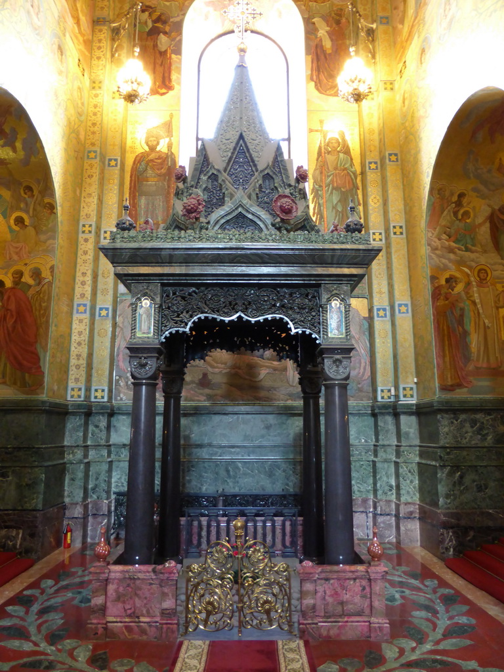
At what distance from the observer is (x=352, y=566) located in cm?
586

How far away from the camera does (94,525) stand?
10711mm

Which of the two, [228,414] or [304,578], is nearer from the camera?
[304,578]

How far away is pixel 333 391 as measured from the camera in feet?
21.0

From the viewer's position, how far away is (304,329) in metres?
6.48

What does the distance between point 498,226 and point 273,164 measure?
16.7 feet

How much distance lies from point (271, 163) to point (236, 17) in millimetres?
3296

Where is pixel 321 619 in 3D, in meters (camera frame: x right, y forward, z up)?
(0.77, 5.73, -3.15)

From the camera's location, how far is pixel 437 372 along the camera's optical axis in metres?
9.94

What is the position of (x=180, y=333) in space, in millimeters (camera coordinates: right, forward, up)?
(-1116, 8023, 46)

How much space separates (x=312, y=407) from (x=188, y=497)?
3.67 meters

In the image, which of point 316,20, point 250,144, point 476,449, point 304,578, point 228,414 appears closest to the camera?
point 304,578

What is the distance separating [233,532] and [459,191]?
7771 mm

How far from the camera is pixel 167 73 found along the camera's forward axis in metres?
13.1

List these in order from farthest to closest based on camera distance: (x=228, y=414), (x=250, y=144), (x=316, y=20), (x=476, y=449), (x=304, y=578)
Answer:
(x=316, y=20)
(x=228, y=414)
(x=476, y=449)
(x=250, y=144)
(x=304, y=578)

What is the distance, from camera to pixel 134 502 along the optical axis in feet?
20.2

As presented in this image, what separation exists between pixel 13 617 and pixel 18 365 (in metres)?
4.88

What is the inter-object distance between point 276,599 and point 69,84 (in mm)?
10930

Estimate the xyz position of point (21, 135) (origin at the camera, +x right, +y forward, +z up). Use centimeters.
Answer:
(-423, 948, 368)

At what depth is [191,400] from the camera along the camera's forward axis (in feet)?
37.2

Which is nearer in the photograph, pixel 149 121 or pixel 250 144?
pixel 250 144

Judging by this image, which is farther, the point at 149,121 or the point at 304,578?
the point at 149,121

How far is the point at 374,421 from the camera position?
11.4 m
